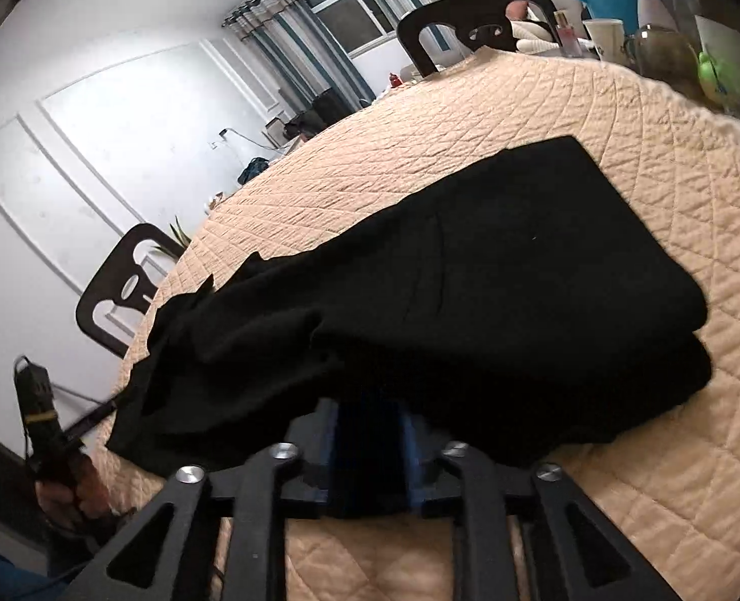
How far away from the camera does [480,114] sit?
0.304m

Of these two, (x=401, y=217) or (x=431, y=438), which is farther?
(x=401, y=217)

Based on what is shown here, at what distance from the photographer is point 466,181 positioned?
0.179 metres

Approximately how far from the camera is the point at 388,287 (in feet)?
0.550

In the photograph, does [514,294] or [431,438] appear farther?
[514,294]

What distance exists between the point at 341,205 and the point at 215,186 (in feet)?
7.739

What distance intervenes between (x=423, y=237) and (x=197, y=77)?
136.99 inches

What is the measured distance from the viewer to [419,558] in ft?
0.292

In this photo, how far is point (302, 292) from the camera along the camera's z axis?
214 mm

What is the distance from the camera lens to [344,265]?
0.675 feet

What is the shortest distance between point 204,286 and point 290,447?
39.1 cm

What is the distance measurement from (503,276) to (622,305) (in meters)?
0.055

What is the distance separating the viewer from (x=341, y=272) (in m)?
0.204

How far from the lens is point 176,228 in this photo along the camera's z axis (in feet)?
5.720

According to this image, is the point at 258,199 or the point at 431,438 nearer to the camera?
the point at 431,438

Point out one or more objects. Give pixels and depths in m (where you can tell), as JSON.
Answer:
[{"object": "pants", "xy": [470, 276], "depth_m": 0.138}, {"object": "table", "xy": [242, 234], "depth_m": 0.460}, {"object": "cover", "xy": [672, 478]}]

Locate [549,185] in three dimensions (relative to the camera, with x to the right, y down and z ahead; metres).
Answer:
(0.097, -0.063, 0.140)

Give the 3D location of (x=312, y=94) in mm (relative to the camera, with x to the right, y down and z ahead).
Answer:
(-775, -2858, 3584)
